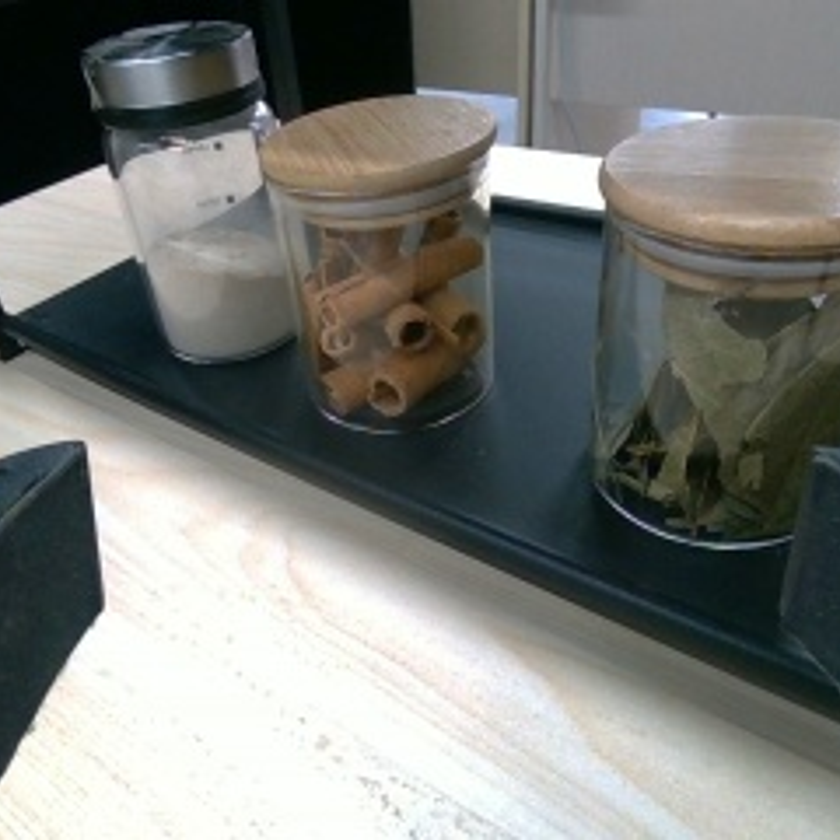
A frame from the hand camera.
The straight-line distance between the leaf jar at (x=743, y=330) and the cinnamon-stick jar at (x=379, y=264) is 9.2 cm.
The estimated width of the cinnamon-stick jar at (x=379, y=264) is 5.6 cm.
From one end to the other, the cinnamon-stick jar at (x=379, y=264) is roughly 9.7 cm.
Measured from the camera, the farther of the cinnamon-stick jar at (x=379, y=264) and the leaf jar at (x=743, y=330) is the cinnamon-stick jar.
